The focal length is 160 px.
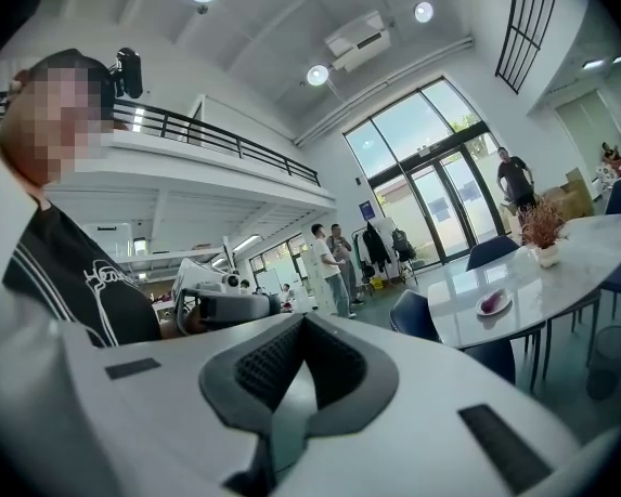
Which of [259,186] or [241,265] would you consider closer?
[259,186]

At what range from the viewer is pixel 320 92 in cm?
337.4

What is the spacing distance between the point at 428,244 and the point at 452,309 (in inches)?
137.94

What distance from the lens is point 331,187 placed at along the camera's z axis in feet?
13.93

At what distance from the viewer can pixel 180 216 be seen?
7.476ft

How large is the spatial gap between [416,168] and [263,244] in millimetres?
5160

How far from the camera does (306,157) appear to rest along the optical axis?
4.47 metres

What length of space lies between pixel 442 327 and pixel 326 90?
17.898ft

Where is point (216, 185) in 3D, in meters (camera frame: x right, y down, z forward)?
(-1.126, -0.736, 1.700)

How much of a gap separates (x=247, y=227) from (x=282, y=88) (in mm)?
3643

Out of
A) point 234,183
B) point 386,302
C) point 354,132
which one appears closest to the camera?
point 234,183

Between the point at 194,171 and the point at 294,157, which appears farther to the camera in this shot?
the point at 294,157

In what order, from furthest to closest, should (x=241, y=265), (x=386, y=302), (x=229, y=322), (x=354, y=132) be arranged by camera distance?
(x=241, y=265), (x=354, y=132), (x=386, y=302), (x=229, y=322)

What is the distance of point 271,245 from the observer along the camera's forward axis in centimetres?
554.4

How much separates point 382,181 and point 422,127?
5.752ft

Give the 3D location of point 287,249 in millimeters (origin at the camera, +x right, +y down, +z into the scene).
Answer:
(-747, 38, 5339)

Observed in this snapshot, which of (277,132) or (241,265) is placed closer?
(277,132)

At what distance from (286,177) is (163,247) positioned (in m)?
3.18

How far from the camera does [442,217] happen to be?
3050 millimetres

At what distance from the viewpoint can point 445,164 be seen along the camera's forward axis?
9.231 ft

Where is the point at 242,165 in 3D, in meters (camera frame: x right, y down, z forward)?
(-0.922, -1.116, 1.940)

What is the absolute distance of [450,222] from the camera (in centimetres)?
296.5

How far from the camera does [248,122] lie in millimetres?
2907
